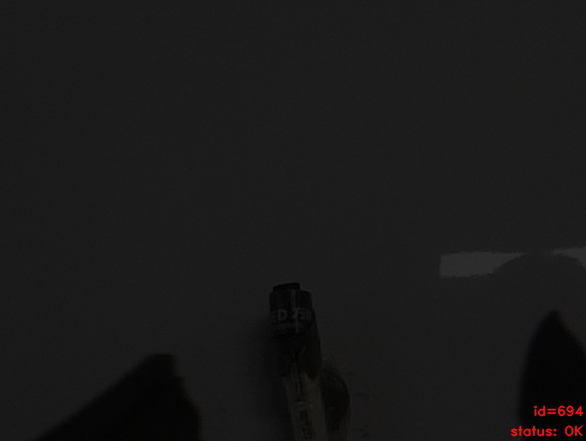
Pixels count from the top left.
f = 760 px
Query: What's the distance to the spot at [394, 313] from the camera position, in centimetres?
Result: 36.8
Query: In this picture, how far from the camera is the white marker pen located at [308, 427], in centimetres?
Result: 34.0
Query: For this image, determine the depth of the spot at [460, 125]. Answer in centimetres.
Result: 37.7
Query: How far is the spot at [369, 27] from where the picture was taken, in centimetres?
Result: 38.9
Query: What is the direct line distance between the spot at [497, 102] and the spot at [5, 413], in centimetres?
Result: 28.3
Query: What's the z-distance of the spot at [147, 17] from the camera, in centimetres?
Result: 40.3
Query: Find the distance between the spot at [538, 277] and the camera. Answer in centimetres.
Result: 36.2
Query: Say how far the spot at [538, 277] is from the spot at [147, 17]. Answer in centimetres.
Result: 23.6
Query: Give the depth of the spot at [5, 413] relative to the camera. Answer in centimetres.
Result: 38.1
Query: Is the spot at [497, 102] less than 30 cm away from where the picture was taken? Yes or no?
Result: no
